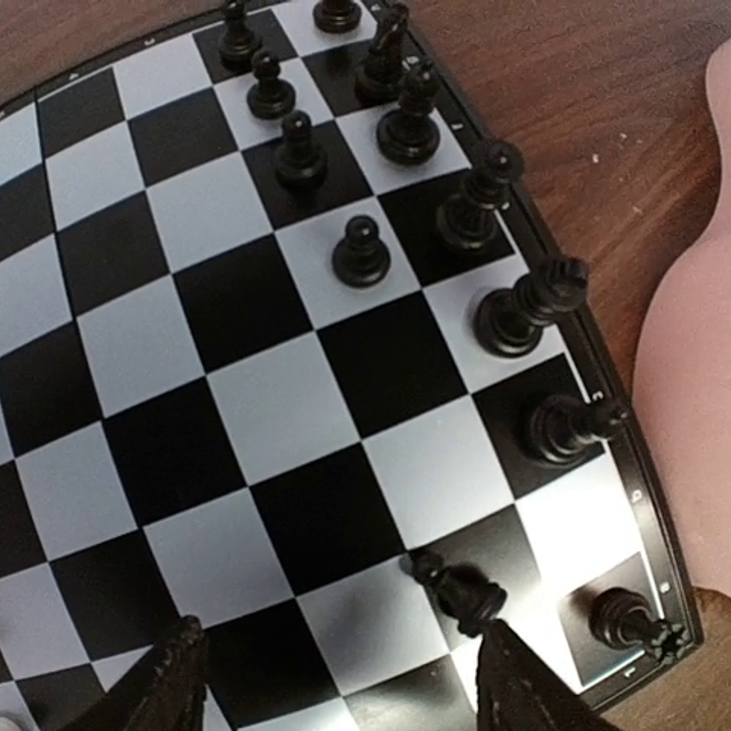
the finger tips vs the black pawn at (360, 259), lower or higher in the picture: Lower.
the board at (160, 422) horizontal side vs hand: Left.
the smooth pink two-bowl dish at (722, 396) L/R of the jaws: Right.
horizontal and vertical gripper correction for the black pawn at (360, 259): Right: 0.004 m, up: 0.062 m.
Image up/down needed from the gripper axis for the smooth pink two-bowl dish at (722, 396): Up.
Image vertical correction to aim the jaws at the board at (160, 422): Up.
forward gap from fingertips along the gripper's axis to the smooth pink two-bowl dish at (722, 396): 0.042 m.
